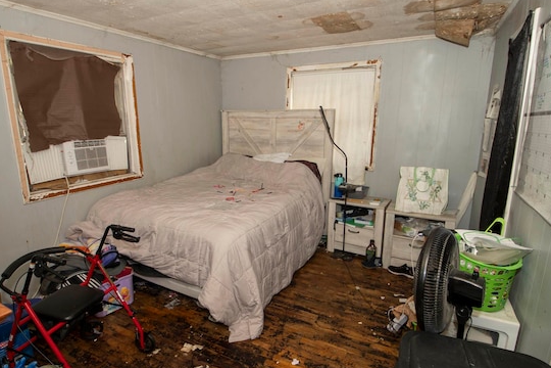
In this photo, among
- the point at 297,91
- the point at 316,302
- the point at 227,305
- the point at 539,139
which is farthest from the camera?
the point at 297,91

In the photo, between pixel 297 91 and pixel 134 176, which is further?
pixel 297 91

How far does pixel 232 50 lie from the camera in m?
3.95

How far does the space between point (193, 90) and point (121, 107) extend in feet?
3.50

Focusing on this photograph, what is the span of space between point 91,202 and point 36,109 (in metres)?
0.90

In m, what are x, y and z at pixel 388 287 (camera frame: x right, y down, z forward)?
(1.02, 0.94, 2.78)

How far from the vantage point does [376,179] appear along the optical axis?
372 centimetres

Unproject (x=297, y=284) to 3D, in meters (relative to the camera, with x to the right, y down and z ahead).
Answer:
(0.20, 0.92, 2.80)

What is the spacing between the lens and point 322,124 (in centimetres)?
370

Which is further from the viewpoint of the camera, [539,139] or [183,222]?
[183,222]

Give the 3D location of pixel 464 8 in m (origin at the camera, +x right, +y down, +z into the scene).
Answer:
(1.44, -1.33, 2.40)

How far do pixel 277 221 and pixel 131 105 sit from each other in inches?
78.1

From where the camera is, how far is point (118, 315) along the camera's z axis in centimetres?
232

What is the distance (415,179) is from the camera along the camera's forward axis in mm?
3146

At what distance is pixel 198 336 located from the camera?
82.5 inches

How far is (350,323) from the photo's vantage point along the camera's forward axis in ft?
7.44

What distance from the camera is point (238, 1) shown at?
7.46 ft

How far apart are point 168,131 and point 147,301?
6.48ft

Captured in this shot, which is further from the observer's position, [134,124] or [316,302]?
[134,124]

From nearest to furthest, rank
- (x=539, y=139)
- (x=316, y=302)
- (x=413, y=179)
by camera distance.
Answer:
(x=539, y=139), (x=316, y=302), (x=413, y=179)

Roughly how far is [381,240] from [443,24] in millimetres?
2068

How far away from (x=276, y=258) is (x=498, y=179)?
5.31 ft

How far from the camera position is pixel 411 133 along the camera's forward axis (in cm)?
345
